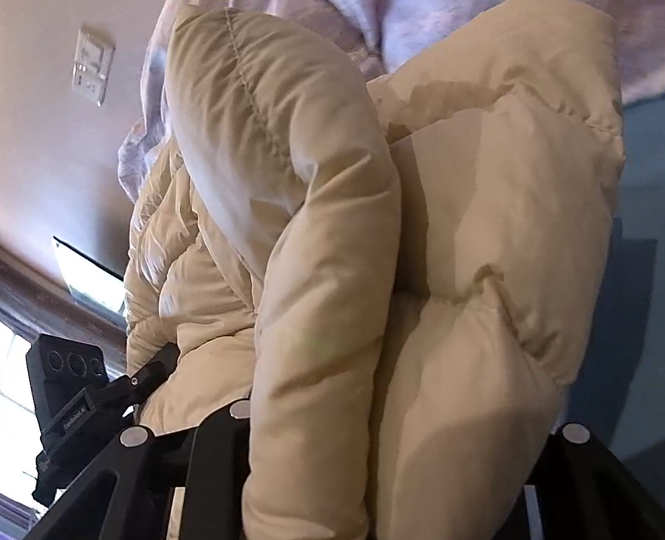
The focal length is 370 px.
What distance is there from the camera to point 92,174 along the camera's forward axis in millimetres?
825

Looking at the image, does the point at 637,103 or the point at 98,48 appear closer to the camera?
the point at 637,103

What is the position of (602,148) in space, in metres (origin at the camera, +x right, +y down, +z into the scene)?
(0.055, -0.024, 0.057)

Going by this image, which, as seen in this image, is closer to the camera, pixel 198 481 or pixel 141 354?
pixel 198 481

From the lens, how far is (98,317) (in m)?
2.869

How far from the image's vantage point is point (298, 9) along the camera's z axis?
0.903 ft

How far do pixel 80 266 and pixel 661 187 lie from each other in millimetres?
1427

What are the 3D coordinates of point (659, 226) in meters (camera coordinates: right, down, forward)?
(0.166, -0.019, 0.131)

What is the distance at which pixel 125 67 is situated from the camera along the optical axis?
482 mm

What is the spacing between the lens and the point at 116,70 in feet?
1.606

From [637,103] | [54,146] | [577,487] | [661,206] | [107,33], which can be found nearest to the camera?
[577,487]

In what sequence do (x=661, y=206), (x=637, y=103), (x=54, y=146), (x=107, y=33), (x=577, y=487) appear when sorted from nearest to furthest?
(x=577, y=487)
(x=661, y=206)
(x=637, y=103)
(x=107, y=33)
(x=54, y=146)

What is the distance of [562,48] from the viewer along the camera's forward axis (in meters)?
0.062

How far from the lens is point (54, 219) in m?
1.216

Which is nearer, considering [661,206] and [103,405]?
[661,206]

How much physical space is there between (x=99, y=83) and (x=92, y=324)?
3.034 m

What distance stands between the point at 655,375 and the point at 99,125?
2.975 ft

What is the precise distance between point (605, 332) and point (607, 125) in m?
0.127

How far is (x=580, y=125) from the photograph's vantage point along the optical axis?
0.058 meters

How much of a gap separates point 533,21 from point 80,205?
1311mm

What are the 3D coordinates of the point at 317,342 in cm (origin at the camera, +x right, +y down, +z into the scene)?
(-0.2, 1.1, 5.5)

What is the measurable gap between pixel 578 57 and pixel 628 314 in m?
0.133

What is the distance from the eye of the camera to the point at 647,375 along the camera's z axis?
0.113m
